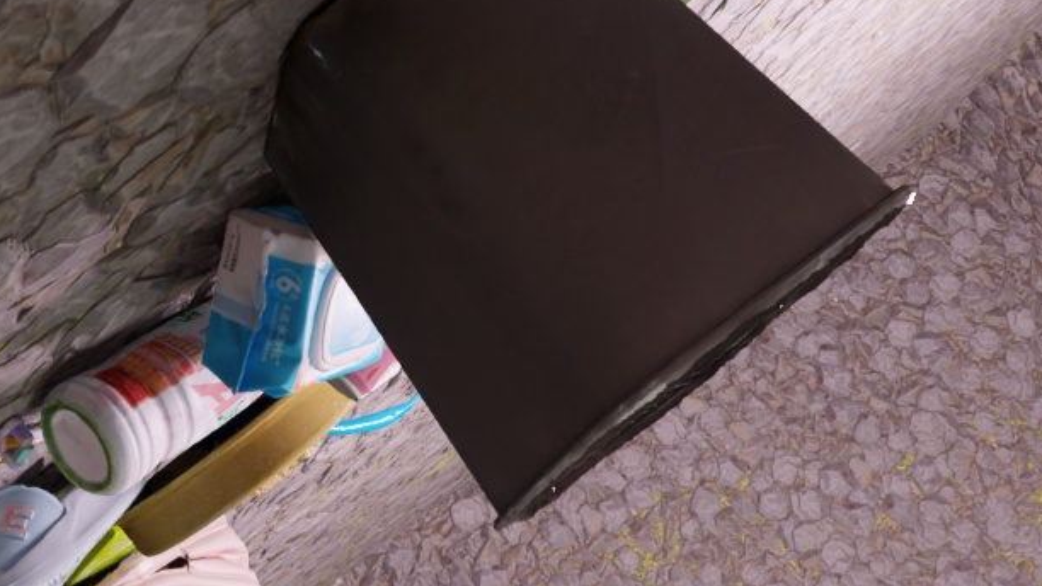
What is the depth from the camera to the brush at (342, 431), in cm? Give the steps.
Edges: (251, 491), (422, 401)
True span parallel to the image plane ≈ 17.4 cm
Span in the image = √((422 - 251)² + (491 - 401)²) = 193 px
Focal length ≈ 1560 px
Depth = focal length × true span / span in the image = 1560 × 17.4 / 193 = 140.6 cm
